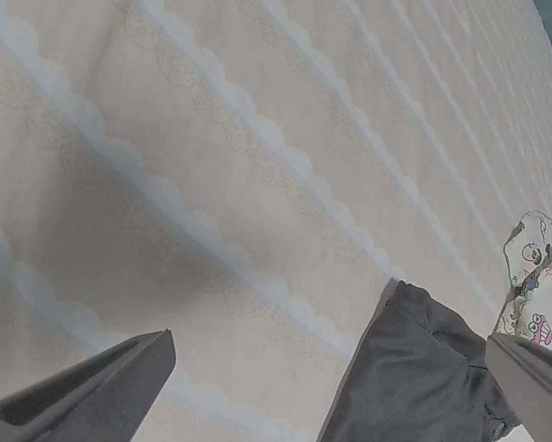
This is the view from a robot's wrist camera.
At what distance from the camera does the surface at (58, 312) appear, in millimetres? 151 millimetres
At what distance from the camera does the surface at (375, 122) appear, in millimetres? 277 millimetres
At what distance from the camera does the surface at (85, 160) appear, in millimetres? 159 millimetres
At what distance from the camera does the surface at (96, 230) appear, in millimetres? 163 millimetres
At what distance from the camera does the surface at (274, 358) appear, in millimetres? 218 millimetres
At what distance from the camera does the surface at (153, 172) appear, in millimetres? 179 millimetres
